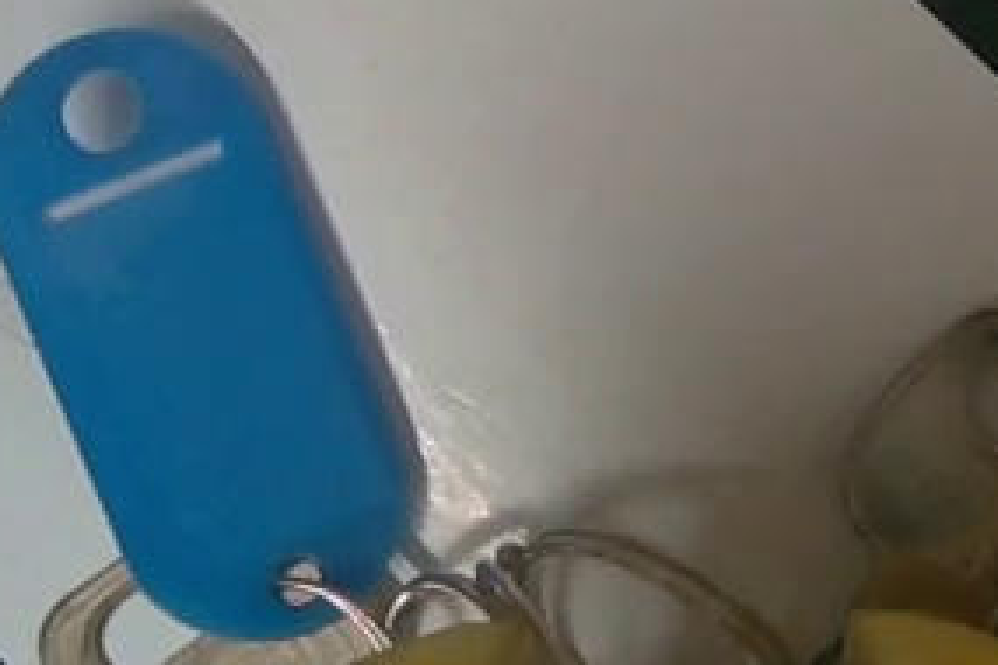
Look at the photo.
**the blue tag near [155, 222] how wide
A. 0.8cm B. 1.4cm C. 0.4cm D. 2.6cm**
D.

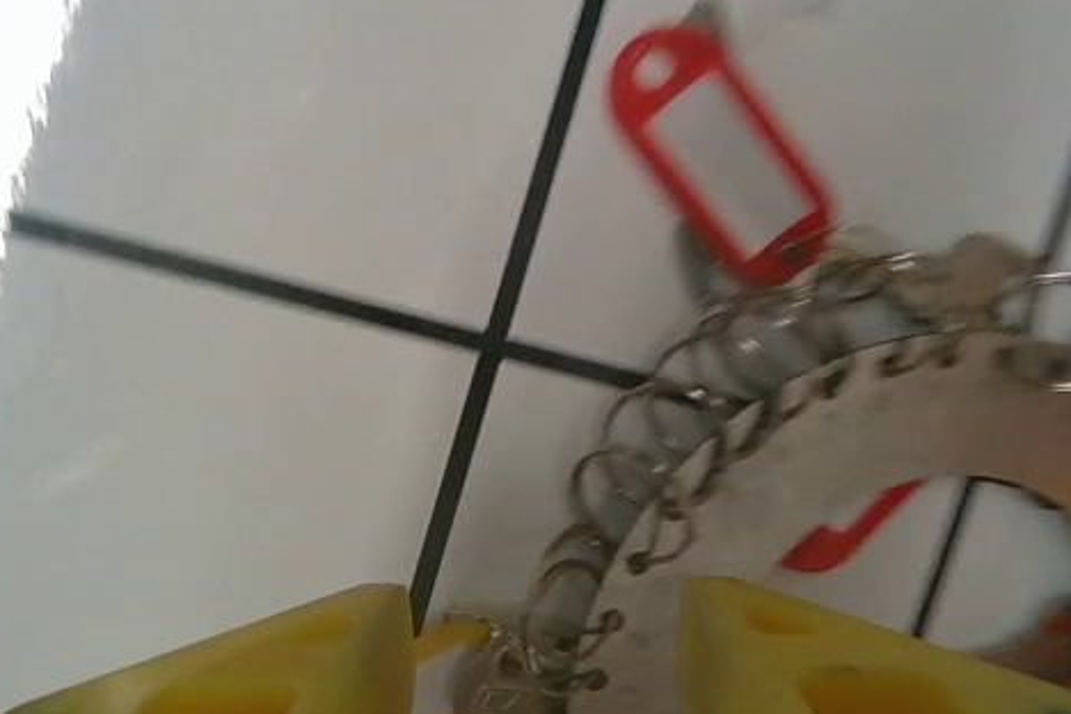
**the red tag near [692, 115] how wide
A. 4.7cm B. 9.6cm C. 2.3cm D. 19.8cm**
C.

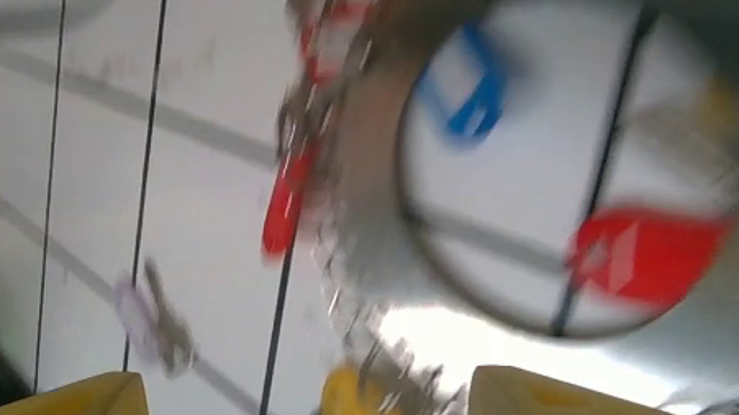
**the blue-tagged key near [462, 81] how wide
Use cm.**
2.5cm

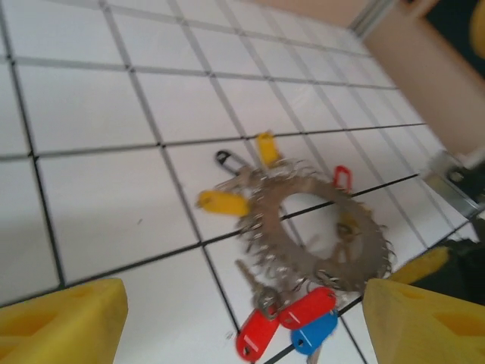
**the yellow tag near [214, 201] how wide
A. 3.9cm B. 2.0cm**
B.

